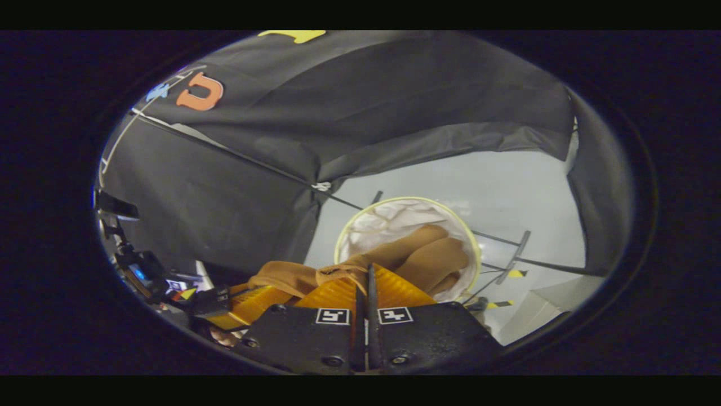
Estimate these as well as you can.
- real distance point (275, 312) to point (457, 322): 8.8 centimetres
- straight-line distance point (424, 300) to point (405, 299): 1.2 centimetres
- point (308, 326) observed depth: 6.2 centimetres
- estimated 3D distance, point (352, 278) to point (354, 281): 0.3 centimetres
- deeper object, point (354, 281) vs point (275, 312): point (354, 281)
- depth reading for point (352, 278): 11.8 centimetres
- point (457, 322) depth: 5.8 centimetres
